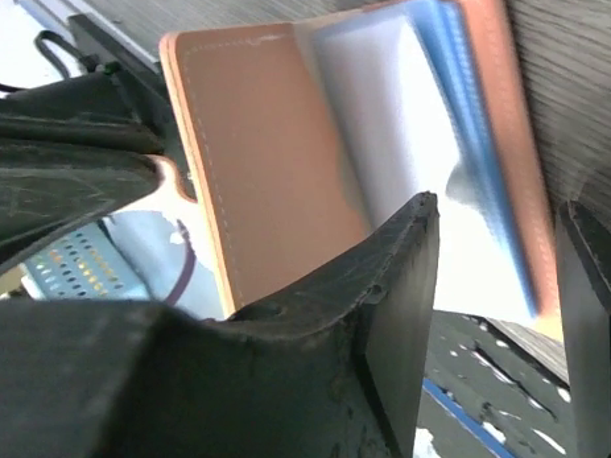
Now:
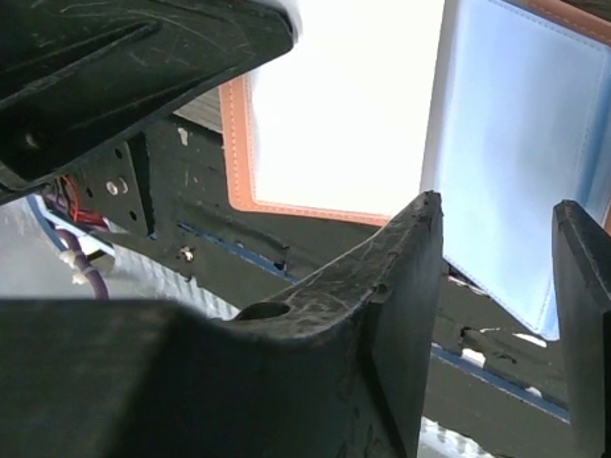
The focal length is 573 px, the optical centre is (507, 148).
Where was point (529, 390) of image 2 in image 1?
out of view
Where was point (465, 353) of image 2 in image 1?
[486, 424]
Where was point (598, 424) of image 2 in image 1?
on the gripper
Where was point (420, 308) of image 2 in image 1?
on the gripper
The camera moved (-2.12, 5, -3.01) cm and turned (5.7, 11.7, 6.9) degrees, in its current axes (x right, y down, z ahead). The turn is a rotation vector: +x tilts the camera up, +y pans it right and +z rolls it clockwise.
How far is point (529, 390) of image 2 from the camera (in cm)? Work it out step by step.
Same point in image 1: out of view, so can't triangulate
Depth by eye ≈ 23.5 cm
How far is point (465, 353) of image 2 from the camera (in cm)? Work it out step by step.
Same point in image 1: (486, 424)
Lens distortion: small
Corrected for the turn = (486, 424) rotated by (-5.7, -11.7, -6.9) degrees = (402, 514)
Parallax in y = 514 − 353 = 161 px
Pixels from centre = 514 − 148 = 366 px
Depth = (focal length × move down − pixels from centre × move ahead) ÷ parallax = (573 × 5 − 366 × (-3.01)) ÷ 161 = (2865 − (-1101.66)) ÷ 161 = 3966.66 ÷ 161 = 24.6 cm
